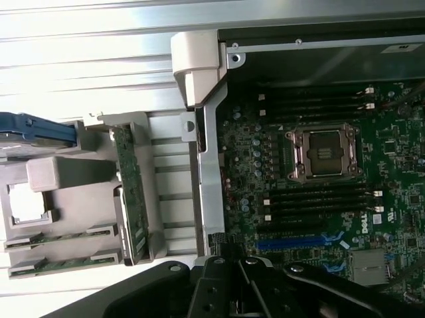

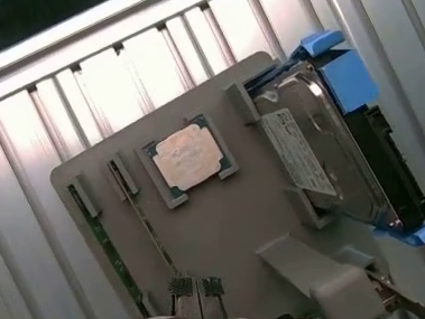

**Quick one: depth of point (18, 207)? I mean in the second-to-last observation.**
34.5 cm

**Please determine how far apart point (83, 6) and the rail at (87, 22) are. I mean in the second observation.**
88.3 cm

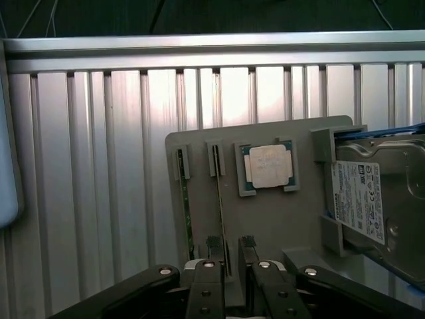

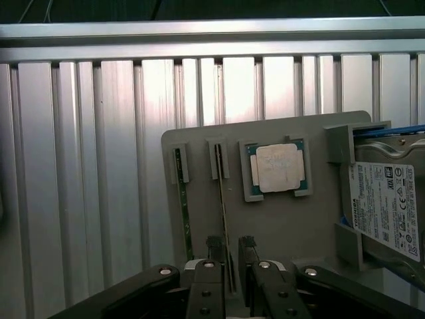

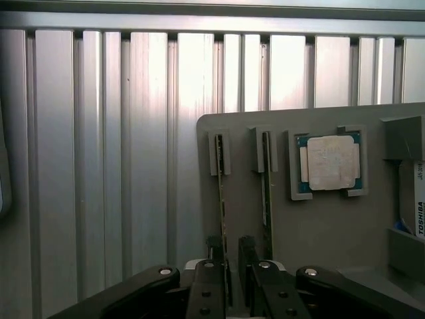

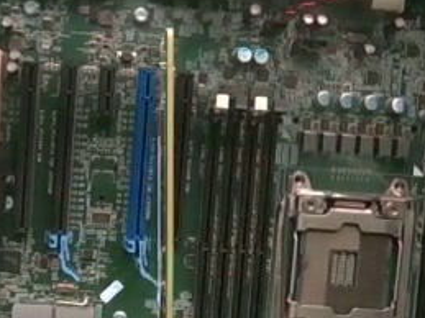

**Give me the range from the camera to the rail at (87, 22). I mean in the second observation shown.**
35.7 cm

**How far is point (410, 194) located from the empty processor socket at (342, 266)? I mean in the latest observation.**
5.6 cm

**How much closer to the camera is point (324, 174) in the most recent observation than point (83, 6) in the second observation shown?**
78.4 cm

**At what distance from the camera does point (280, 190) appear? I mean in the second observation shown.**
37.1 cm

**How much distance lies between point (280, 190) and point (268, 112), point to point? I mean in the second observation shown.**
8.3 cm

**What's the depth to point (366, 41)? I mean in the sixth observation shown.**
36.7 cm

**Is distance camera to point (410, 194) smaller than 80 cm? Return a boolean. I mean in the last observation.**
true

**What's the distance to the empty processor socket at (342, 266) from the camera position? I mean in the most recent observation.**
37.0 cm

